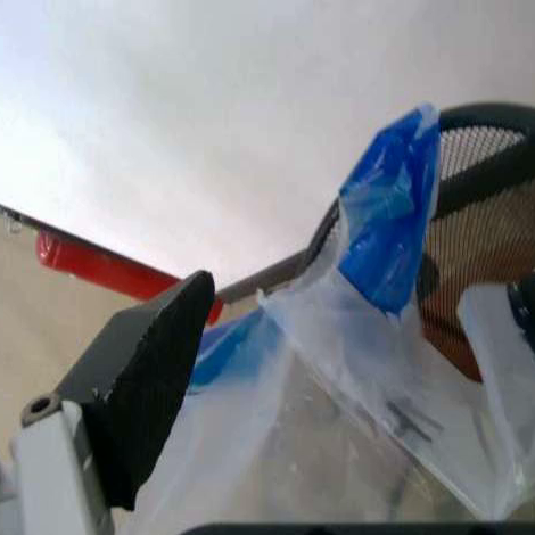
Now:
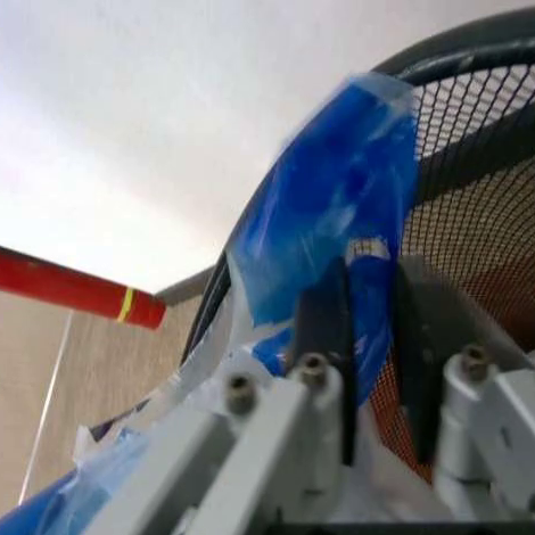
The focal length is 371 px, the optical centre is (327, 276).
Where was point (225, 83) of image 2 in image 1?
[304, 117]
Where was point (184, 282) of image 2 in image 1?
[245, 281]
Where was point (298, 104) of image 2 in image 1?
[357, 132]
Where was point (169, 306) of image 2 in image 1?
[226, 304]
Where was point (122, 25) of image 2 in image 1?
[237, 79]
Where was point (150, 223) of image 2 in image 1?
[227, 226]
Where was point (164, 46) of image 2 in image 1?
[264, 92]
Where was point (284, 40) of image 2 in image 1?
[350, 88]
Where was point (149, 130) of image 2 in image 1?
[241, 151]
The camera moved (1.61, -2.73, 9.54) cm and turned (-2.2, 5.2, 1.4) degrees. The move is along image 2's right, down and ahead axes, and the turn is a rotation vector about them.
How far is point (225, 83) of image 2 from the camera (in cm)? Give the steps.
Match in image 1: (304, 117)
Lens distortion: small, but non-square pixels can throw off triangulation
Depth: about 28.5 cm
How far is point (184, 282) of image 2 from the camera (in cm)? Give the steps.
Match in image 1: (245, 281)
Lens distortion: small
With the camera's turn undone = (245, 281) rotated by (2.2, -5.2, -1.4) degrees = (209, 269)
Disparity in x = 209 - 184 = 25 px
Pixels from centre = 209 - 327 = -118 px
Depth = (focal length * move right - pixels from centre * move ahead) / disparity = (371 * 1.61 - (-118) * 9.54) / 25 = (597.31 - (-1125.72)) / 25 = 1723.03 / 25 = 68.9 cm
